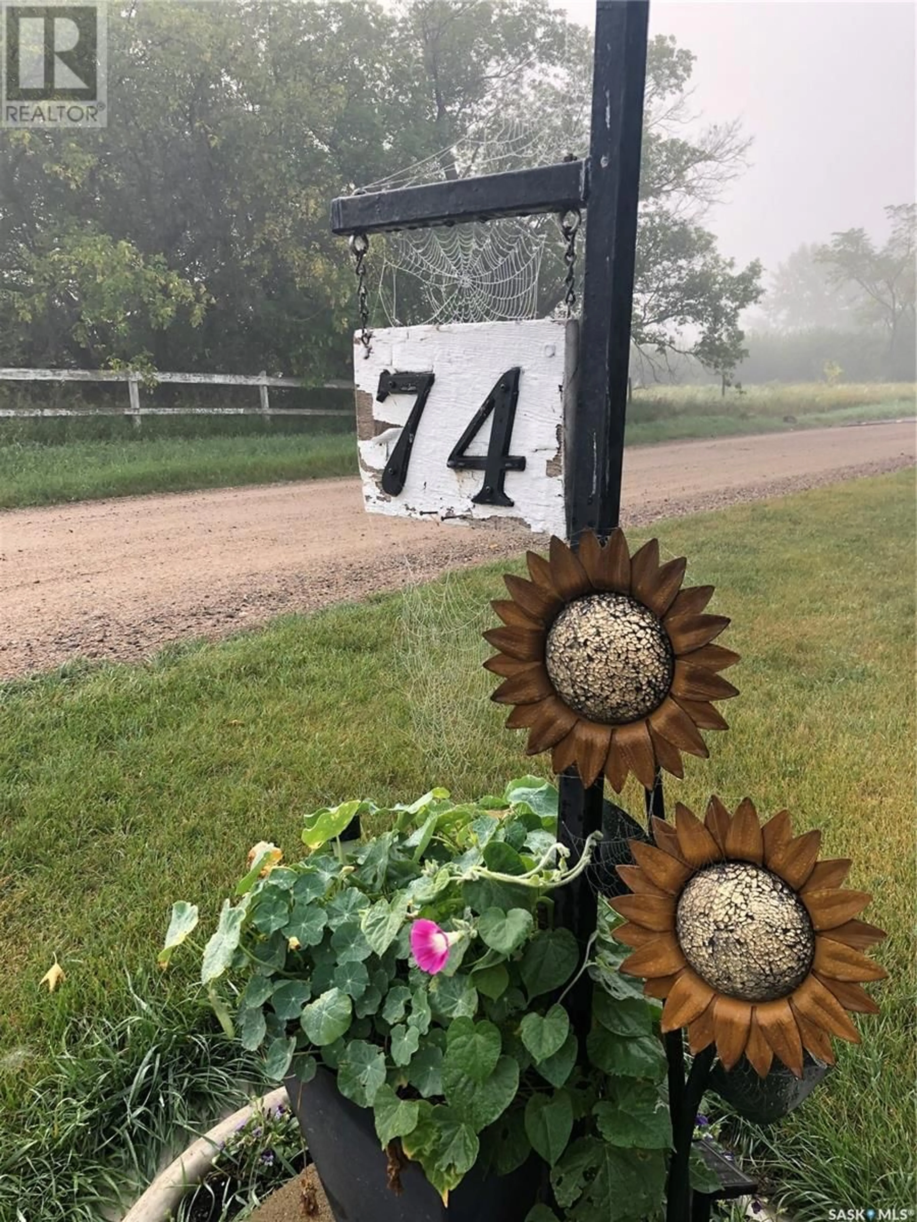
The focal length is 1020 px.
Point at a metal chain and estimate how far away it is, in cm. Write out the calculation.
Position in the image: (362, 288)
Edges: (357, 234), (367, 356)
Apparent size = sqrt((367 - 357)**2 + (356 - 234)**2) = 122 px
Actual size ~ 16.3 cm
Depth = focal length * actual size / apparent size = 1020 * 16.3 / 122 = 136.3 cm
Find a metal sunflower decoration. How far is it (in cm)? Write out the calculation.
Position in the image: (746, 936)
Edges: (653, 821), (854, 1041)
Apparent size = sqrt((854 - 653)**2 + (1041 - 821)**2) = 298 px
Actual size ~ 29.7 cm
Depth = focal length * actual size / apparent size = 1020 * 29.7 / 298 = 101.7 cm
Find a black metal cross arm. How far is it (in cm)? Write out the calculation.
Position in the image: (464, 201)
Edges: (332, 218), (588, 183)
Apparent size = sqrt((588 - 332)**2 + (218 - 183)**2) = 258 px
Actual size ~ 29.8 cm
Depth = focal length * actual size / apparent size = 1020 * 29.8 / 258 = 117.8 cm
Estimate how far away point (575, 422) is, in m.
1.122
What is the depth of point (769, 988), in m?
1.000
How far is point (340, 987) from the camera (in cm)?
125.8
